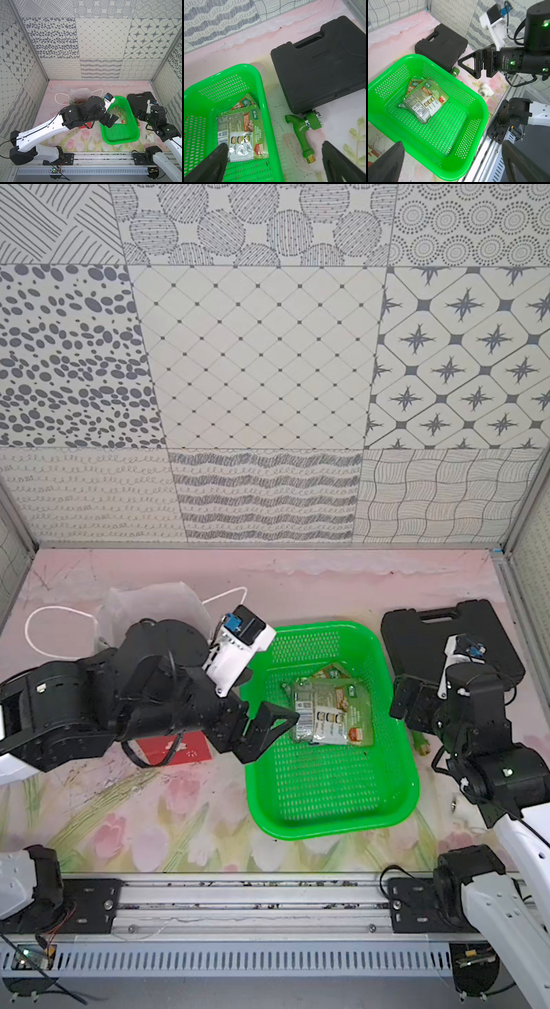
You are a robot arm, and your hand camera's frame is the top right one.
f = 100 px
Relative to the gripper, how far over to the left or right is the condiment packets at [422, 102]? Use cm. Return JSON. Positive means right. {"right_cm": -11.6}
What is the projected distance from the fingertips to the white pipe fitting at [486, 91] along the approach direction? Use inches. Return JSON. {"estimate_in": 14.3}
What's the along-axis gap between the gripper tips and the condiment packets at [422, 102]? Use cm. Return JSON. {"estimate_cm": 26.6}
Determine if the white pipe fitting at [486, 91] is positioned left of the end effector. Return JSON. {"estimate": false}
